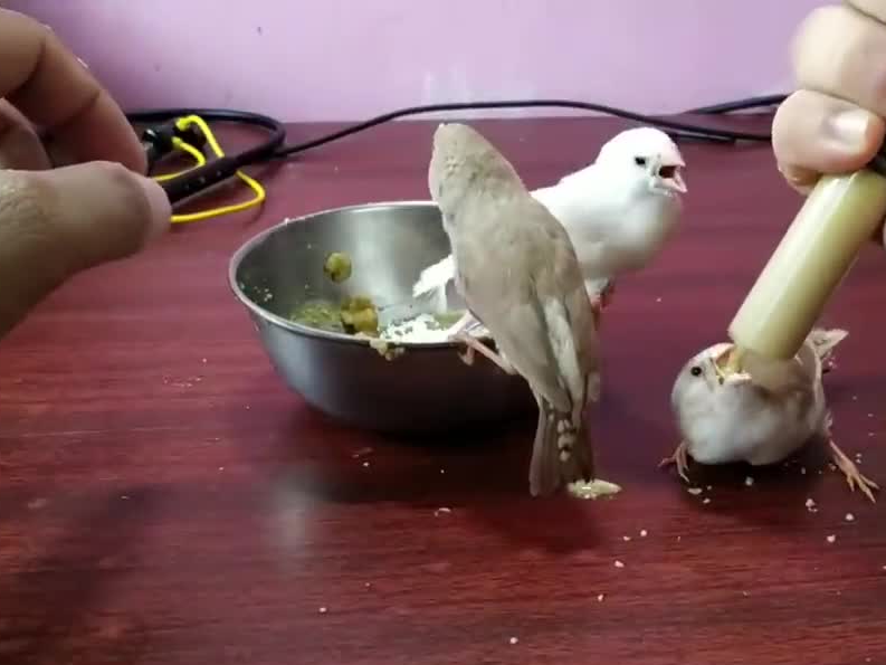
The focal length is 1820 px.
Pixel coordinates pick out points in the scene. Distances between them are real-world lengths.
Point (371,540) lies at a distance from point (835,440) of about 14 cm.
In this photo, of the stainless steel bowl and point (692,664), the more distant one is the stainless steel bowl.
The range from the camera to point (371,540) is 48 cm.
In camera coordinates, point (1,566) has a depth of 47 cm.
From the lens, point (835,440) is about 53 cm away.
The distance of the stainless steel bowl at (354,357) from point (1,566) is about 11 cm.
